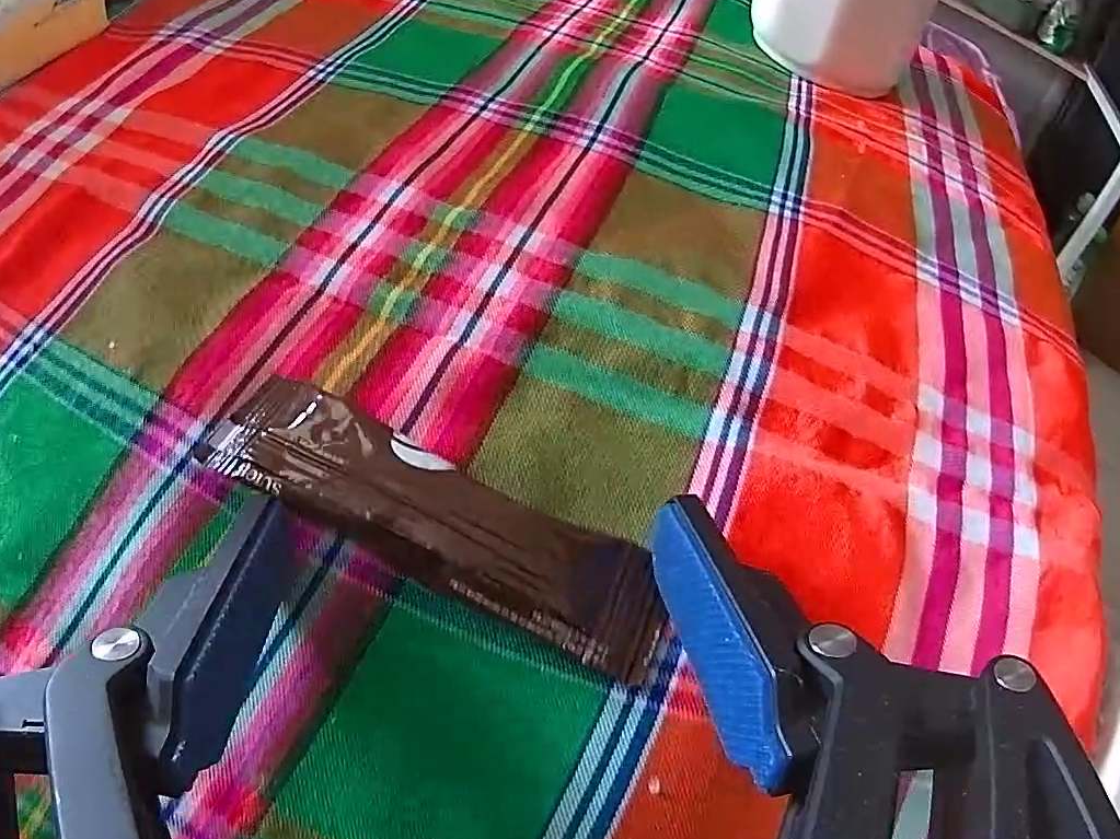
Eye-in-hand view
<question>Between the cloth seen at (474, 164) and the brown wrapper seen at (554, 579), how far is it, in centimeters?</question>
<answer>It comes to 11.9 centimeters.</answer>
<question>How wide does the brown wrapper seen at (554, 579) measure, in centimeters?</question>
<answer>Best guess: 2.1 centimeters.</answer>
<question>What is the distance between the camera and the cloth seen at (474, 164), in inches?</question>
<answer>Somewhere near 7.3 inches.</answer>
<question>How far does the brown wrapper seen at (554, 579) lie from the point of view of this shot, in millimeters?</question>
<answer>Approximately 110 millimeters.</answer>
